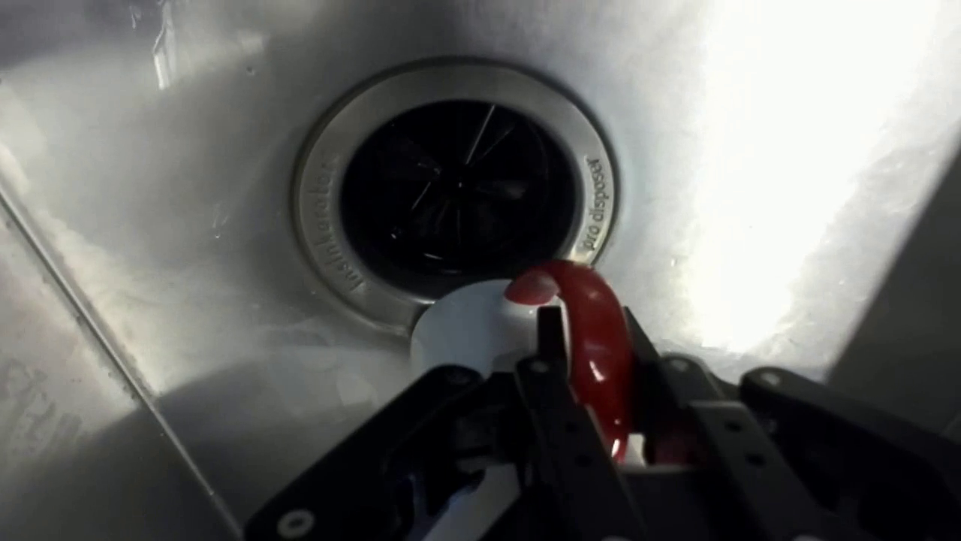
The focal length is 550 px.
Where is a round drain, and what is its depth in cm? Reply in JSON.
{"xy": [455, 190], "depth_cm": 21.6}
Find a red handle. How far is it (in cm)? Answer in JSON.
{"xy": [595, 363], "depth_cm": 13.9}
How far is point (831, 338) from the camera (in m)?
0.26
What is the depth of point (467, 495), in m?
0.12
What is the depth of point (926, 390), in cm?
29.4
